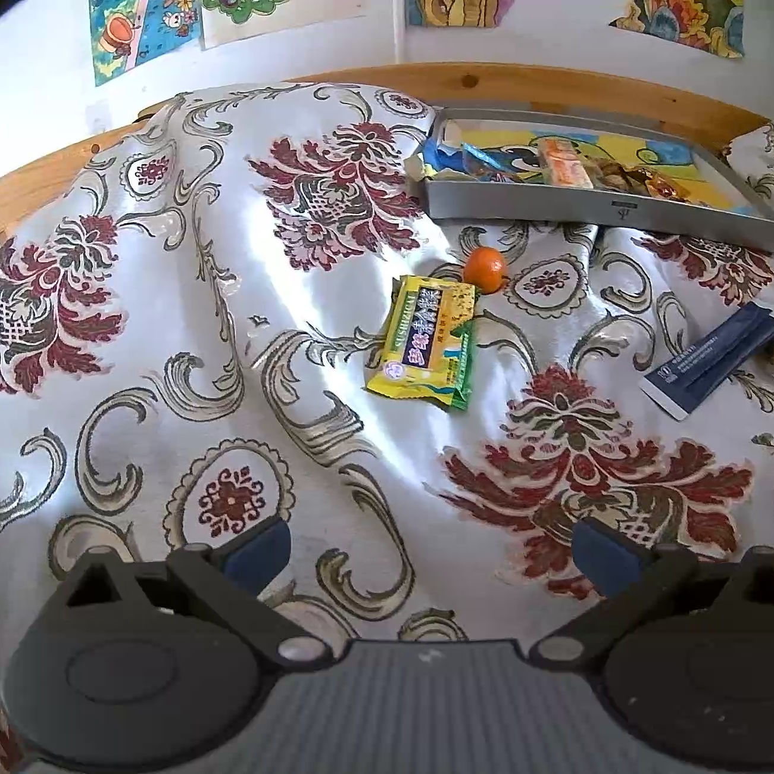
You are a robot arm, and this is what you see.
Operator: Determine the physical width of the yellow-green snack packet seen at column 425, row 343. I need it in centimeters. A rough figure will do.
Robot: 5 cm
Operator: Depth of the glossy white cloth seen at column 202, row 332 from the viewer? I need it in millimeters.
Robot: 254 mm
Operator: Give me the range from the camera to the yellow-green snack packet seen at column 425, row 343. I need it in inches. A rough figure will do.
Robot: 11 in
